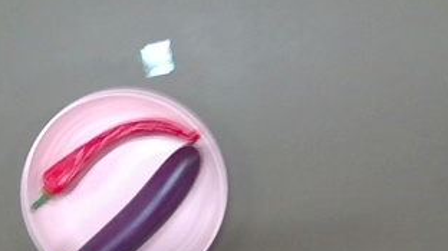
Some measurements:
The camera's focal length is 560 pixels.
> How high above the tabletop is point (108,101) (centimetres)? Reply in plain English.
It's 2.0 cm up.
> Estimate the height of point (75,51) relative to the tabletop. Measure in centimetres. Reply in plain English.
It's 0.0 cm up.
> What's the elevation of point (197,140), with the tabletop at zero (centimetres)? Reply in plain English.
It's 1.8 cm up.
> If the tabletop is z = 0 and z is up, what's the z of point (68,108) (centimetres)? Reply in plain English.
Its height is 2.7 cm.
